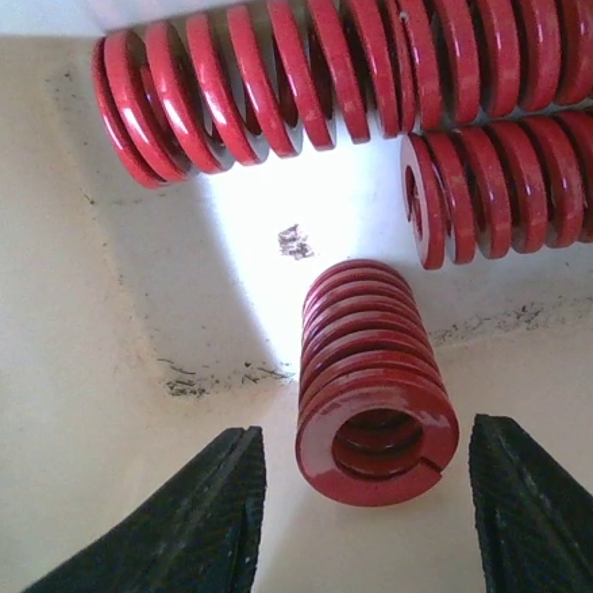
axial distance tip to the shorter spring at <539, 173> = 3.0cm.
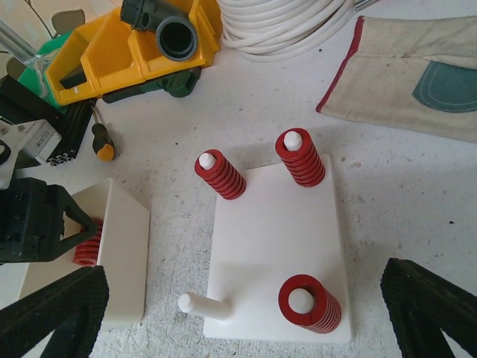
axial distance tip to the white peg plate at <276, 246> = 12.9cm.
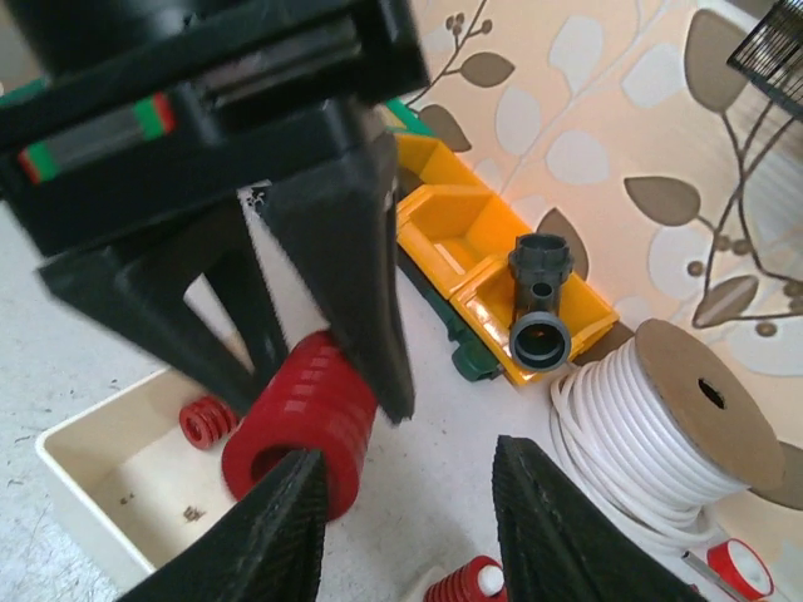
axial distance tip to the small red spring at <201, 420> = 16.1cm.
